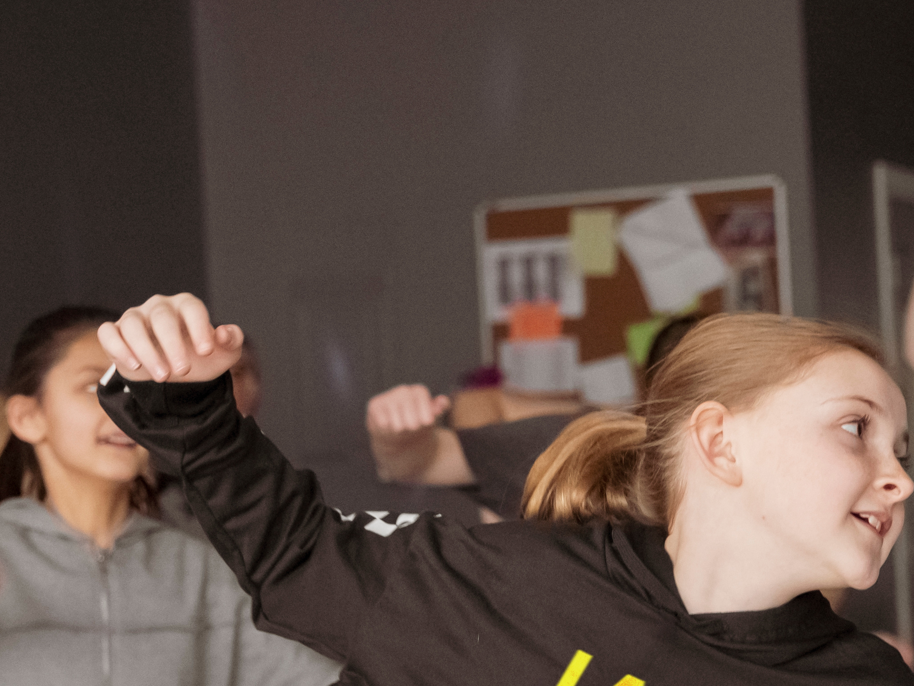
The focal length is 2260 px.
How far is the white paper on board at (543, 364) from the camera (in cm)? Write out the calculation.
Edge pixels: (498, 363), (579, 363)
Real size ≈ 24.2 cm
Size in the image = 579 - 498 = 81 px
Distance = focal length * real size / size in the image = 2260 * 24.2 / 81 = 675.2 cm
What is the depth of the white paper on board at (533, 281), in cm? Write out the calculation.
Edge pixels: (482, 279), (584, 279)
Real size ≈ 30.7 cm
Size in the image = 584 - 482 = 102 px
Distance = focal length * real size / size in the image = 2260 * 30.7 / 102 = 680.2 cm
